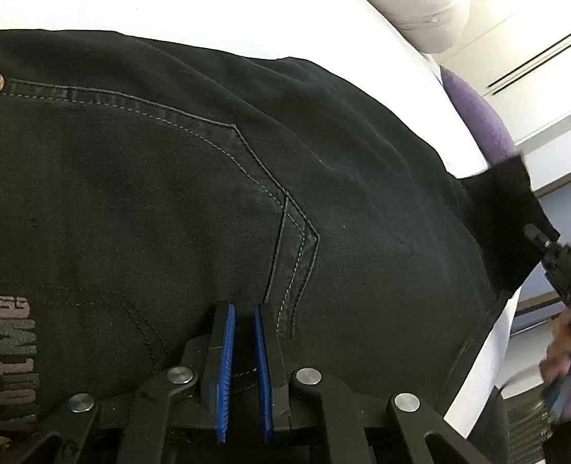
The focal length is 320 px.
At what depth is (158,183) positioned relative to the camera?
0.373ft

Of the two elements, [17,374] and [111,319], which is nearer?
[17,374]

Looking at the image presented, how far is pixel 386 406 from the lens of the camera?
72mm

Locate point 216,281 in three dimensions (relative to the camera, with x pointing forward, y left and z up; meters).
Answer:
(0.118, 0.026, -0.019)

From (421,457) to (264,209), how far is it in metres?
0.114

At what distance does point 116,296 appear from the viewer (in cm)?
9.3

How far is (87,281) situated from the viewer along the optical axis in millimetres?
88

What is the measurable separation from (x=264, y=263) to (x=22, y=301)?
0.311 feet

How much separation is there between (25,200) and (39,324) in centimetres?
4.1

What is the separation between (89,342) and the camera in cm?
8.2

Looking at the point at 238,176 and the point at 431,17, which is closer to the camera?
the point at 238,176

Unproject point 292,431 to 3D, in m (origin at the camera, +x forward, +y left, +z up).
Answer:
(0.064, -0.003, -0.046)

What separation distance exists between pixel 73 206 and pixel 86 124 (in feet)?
0.111

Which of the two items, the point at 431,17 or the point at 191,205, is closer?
the point at 191,205

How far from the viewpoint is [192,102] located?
0.135 metres

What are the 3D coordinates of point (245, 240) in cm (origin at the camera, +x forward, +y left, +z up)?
(13.1, 1.6, -0.3)

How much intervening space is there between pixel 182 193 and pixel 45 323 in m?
0.070

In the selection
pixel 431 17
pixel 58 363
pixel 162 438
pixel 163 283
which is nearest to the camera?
pixel 162 438

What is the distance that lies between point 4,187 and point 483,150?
4.449 feet

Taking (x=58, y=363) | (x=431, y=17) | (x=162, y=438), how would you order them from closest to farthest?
(x=162, y=438), (x=58, y=363), (x=431, y=17)

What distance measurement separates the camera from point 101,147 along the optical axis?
10.1cm

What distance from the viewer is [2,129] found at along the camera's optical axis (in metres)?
0.075

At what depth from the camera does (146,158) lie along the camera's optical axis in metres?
0.113
